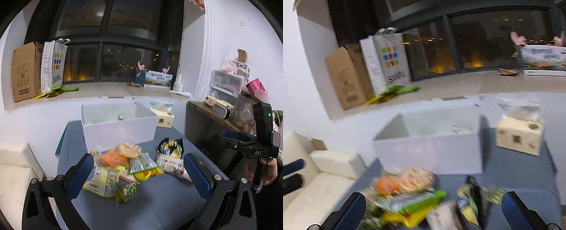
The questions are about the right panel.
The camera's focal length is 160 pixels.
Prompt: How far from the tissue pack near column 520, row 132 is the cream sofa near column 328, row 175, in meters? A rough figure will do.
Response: 1.27

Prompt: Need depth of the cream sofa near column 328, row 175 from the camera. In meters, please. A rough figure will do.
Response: 1.05

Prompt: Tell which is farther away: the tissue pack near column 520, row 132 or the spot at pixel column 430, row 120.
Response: spot at pixel column 430, row 120

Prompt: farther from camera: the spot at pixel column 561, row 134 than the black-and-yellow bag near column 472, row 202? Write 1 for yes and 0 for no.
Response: 1

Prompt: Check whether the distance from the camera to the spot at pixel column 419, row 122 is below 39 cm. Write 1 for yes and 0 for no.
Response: 0

